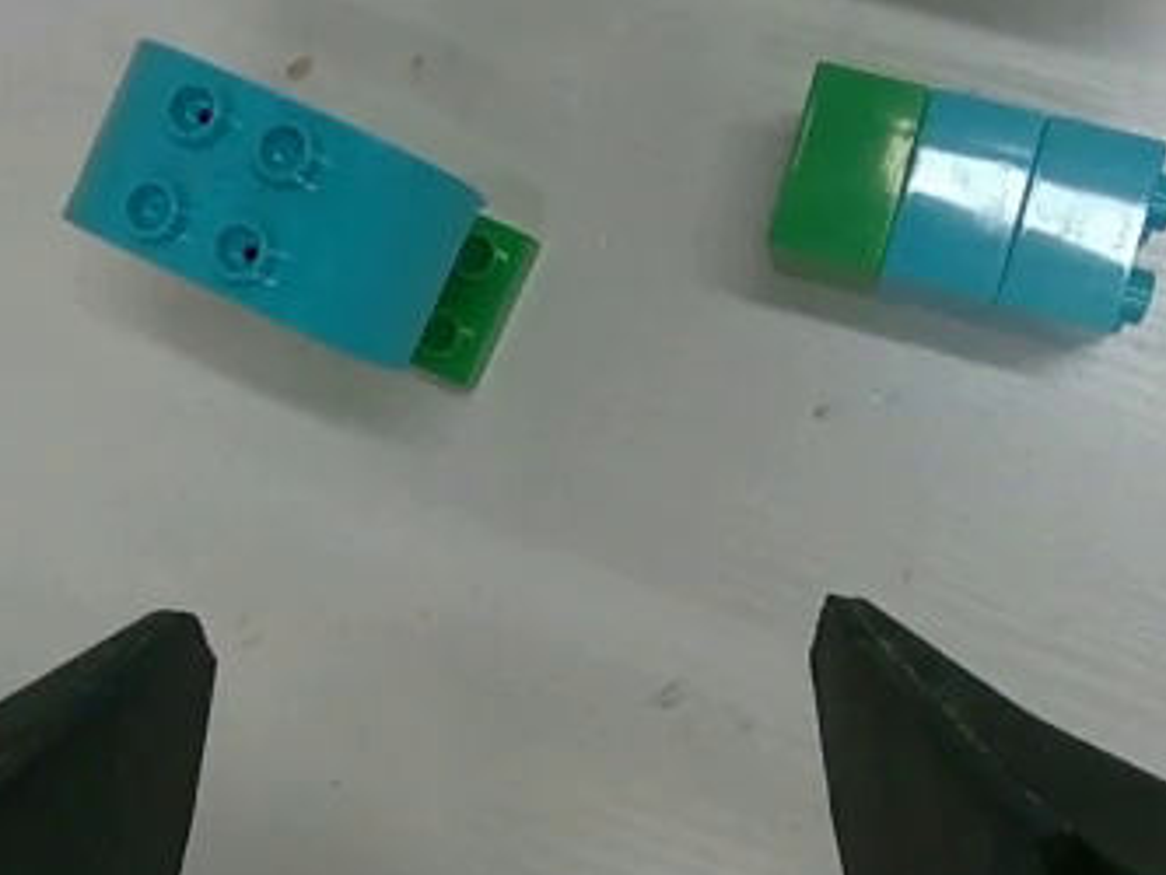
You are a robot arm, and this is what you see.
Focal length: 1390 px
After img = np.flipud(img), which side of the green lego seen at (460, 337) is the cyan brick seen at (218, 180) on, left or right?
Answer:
left
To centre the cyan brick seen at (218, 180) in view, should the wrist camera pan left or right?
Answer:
left
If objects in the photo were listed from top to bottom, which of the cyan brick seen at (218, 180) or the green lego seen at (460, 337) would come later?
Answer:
the green lego
